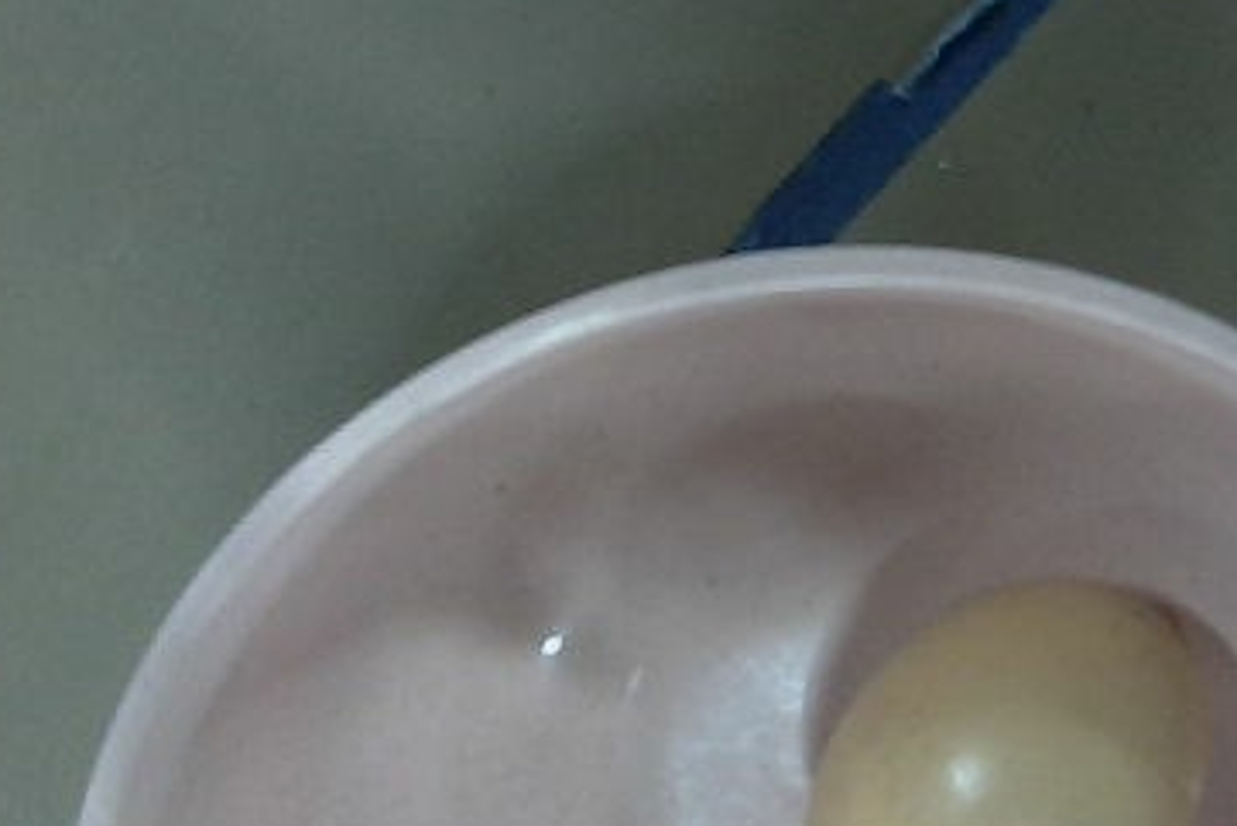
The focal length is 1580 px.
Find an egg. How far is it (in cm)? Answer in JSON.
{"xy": [1009, 783], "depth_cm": 18.1}
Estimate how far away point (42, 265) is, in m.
0.204
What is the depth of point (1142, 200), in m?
0.206
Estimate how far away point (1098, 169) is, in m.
0.205
